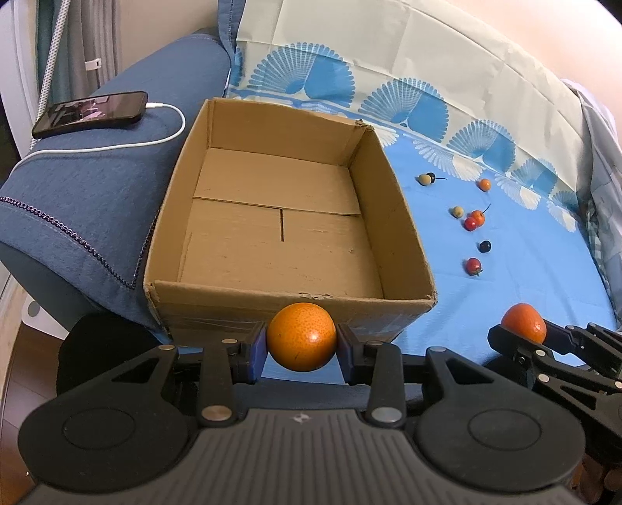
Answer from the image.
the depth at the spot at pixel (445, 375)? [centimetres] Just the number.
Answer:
7.4
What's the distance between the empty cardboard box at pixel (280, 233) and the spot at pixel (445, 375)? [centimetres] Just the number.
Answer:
35.0
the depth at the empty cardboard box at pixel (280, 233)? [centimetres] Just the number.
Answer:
40.9
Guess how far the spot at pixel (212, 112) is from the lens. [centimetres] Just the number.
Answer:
41.3
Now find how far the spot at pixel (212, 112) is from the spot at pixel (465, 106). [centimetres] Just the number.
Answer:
69.7
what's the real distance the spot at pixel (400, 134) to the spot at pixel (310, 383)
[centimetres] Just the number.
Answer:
67.6
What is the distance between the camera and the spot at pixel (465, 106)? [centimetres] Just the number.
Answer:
65.9
